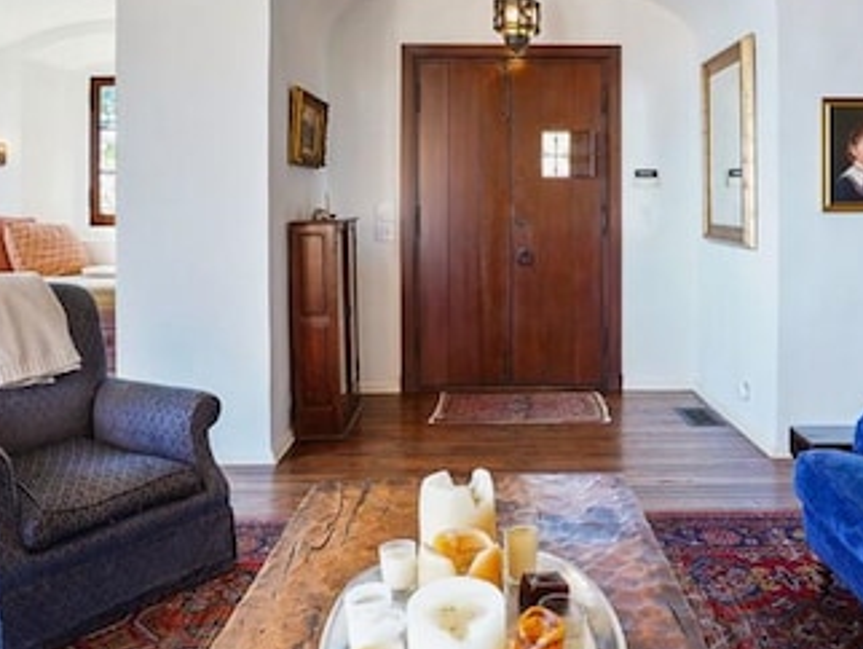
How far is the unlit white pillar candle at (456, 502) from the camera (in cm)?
173.1
